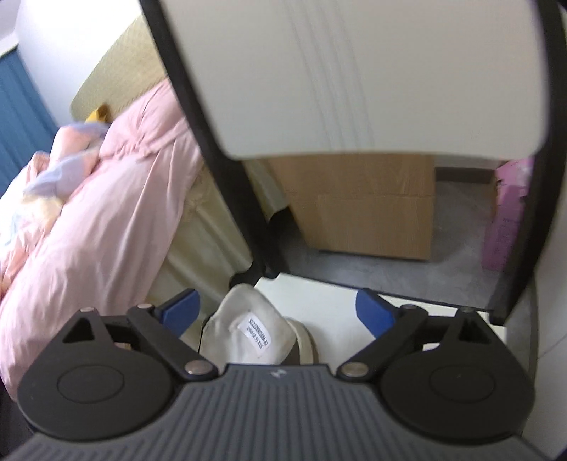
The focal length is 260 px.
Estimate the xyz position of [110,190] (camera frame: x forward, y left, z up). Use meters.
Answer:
(0.498, 0.366, 0.085)

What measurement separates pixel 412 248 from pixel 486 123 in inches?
24.24

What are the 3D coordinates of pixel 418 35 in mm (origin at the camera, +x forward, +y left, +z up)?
(112, -87, 118)

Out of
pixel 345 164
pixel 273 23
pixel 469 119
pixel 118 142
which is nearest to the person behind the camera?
pixel 469 119

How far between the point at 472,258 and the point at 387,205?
0.37m

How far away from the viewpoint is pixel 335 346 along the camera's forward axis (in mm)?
270

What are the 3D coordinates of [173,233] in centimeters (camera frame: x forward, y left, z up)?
(55.2, 22.5, -1.0)

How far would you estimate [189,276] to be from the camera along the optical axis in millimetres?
610

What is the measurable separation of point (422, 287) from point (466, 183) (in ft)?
1.73

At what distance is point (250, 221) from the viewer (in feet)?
1.11

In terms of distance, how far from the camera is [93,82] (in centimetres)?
117.4

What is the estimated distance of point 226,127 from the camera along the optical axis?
0.25 meters

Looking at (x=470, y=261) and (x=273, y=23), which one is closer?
(x=273, y=23)

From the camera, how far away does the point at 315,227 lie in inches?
31.27

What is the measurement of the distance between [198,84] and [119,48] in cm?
121.2

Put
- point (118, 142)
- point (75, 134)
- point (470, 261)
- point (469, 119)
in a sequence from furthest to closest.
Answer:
point (75, 134), point (118, 142), point (470, 261), point (469, 119)

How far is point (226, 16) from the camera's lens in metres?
0.16

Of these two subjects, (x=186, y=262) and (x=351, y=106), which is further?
(x=186, y=262)

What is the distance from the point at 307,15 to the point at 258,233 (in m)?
0.27

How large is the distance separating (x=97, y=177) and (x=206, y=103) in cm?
67.3

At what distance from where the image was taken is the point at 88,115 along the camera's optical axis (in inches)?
56.08

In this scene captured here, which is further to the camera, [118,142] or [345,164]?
[118,142]

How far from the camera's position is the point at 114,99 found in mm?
1172
